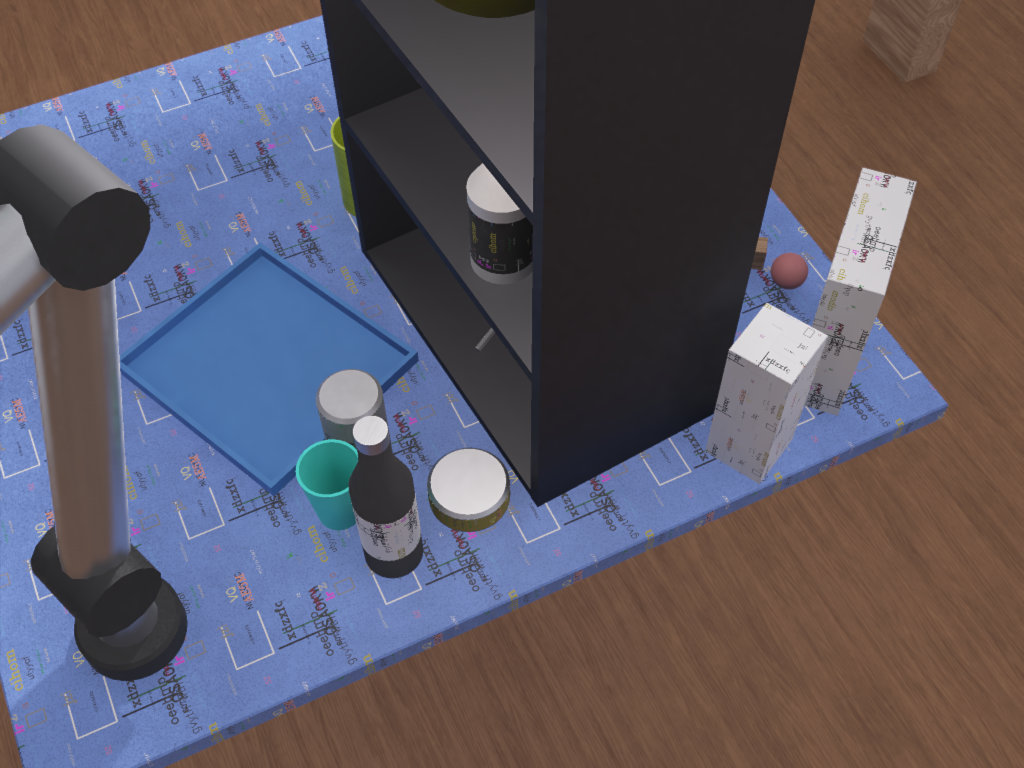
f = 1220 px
(1) Tell me how far into the scene the cup at (329, 477) sits, measured from the camera. In m, please.
Solution: 1.26
(2) Give the depth of the spot at (646, 547) relative to the camera. In m, please.
Solution: 1.27
(3) farther from camera: the spot at (941, 676) than the can at (468, 489)? Write 1 for yes and 0 for no.
Solution: 1
(4) depth from camera for the box at (857, 282)
In m, please.
Solution: 1.16
(5) Please identify which of the bottle at (497, 231) and the spot at (497, 405) is nearest the camera.
Solution: bottle at (497, 231)
(6) Does the spot at (753, 520) fall at a range of less than 1.1 m from the camera? Write 1 for yes and 0 for no.
Solution: 0
(7) Give the depth of the spot at (286, 680) relative to the camera. In m, please.
Solution: 1.17
